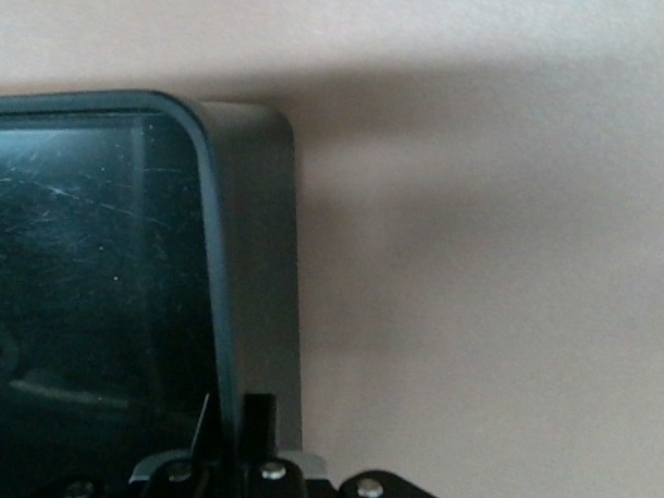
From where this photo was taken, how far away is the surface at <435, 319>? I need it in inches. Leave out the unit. 9.6
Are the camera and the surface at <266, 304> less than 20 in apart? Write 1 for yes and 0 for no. 1
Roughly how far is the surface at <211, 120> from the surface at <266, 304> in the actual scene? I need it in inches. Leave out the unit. 2.7
